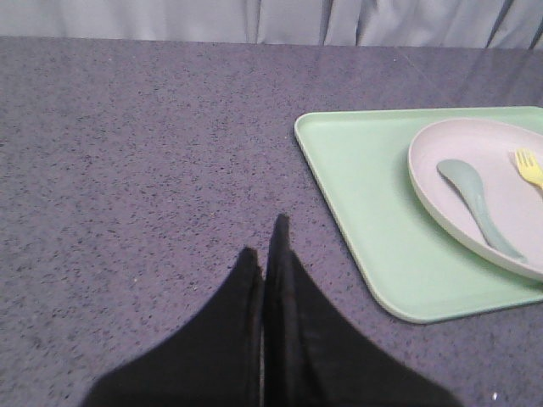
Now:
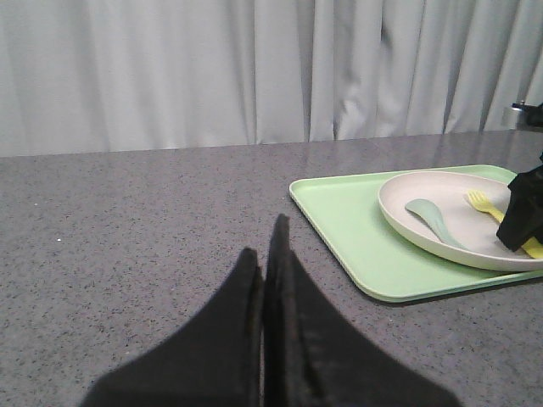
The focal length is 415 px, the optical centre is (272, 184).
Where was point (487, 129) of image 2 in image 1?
[539, 47]
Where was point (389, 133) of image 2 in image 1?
[423, 42]
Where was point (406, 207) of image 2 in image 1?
[439, 169]
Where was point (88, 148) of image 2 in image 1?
[38, 31]
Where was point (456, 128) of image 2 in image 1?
[503, 43]
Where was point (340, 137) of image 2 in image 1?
[363, 43]
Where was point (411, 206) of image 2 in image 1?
[446, 170]
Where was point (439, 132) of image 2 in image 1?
[483, 46]
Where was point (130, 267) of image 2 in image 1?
[78, 239]
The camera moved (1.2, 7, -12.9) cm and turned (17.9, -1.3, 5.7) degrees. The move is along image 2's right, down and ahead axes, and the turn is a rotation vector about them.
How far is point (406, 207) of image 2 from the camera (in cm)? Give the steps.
Same point in image 1: (439, 169)
Lens distortion: small
Corrected for the turn = (439, 169) rotated by (-17.9, 1.3, -5.7) degrees = (460, 284)
Parallax in y = 284 − 207 = 77 px
Pixels from centre = 284 − 184 = 100 px
Depth = (focal length × move down − pixels from centre × move ahead) ÷ parallax = (415 × 7 − 100 × (-12.9)) ÷ 77 = (2905 − (-1290)) ÷ 77 = 4195 ÷ 77 = 54.5 cm
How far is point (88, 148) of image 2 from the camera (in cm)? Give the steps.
Same point in image 1: (38, 31)
Lens distortion: small
Corrected for the turn = (38, 31) rotated by (-17.9, 1.3, -5.7) degrees = (55, 189)
Parallax in y = 189 − 148 = 41 px
Pixels from centre = 189 − 184 = 5 px
Depth = (focal length × move down − pixels from centre × move ahead) ÷ parallax = (415 × 7 − 5 × (-12.9)) ÷ 41 = (2905 − (-64.5)) ÷ 41 = 2969.5 ÷ 41 = 72.4 cm
